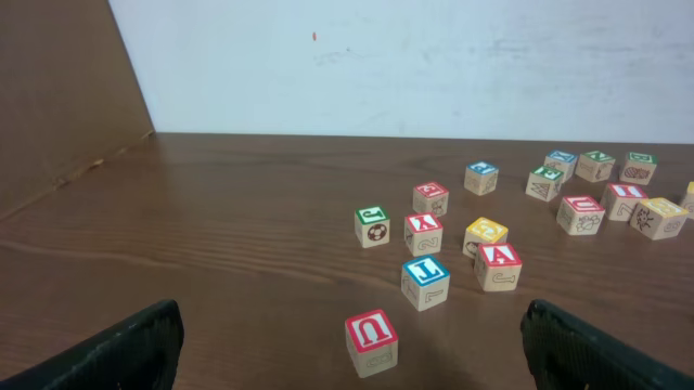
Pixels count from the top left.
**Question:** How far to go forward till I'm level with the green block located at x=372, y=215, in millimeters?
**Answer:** 252

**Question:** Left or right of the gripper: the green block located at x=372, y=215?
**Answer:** right

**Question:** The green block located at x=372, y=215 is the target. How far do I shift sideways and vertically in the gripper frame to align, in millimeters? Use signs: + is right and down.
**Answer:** (24, 109)

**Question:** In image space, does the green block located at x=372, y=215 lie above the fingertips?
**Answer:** yes

